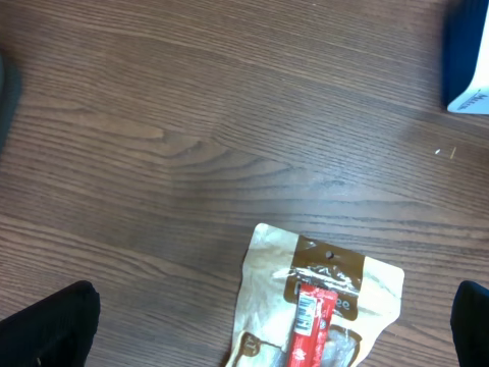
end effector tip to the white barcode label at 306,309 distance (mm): 231
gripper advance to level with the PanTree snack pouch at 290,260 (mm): 191
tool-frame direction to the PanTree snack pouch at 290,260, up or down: down
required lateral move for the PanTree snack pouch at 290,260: right
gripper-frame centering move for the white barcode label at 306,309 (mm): right: 33 / down: 167
